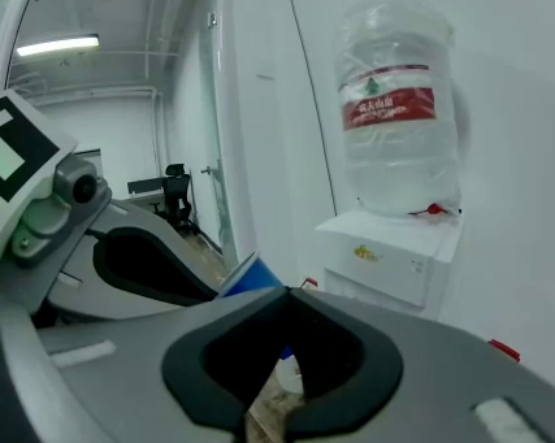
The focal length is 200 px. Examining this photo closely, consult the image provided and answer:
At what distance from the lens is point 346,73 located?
311 mm

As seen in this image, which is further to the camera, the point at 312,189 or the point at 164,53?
the point at 164,53

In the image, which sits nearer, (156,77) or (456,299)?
(456,299)

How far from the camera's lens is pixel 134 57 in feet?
7.57

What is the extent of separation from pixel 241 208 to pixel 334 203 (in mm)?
397

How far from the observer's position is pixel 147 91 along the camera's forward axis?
9.972 feet

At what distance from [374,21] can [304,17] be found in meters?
0.58

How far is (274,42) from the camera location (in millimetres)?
724

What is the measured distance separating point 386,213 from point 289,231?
62.5cm

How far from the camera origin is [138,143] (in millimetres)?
3334

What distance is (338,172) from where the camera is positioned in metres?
0.68

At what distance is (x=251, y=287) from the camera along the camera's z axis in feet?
0.44

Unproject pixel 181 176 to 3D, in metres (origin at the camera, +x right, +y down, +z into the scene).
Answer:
(-1.506, -0.678, 2.853)

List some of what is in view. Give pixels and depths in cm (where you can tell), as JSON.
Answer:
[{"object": "ceiling light strip", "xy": [59, 46]}, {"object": "red label", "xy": [393, 113], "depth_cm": 27.0}, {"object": "glass partition", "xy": [131, 61]}, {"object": "office chair", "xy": [176, 196], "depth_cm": 284.6}]

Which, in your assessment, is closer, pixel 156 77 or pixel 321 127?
pixel 321 127

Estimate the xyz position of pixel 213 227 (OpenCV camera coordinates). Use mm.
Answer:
(-790, 89, 2407)

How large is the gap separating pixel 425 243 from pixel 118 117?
15.819ft

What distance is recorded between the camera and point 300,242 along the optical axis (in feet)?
3.19
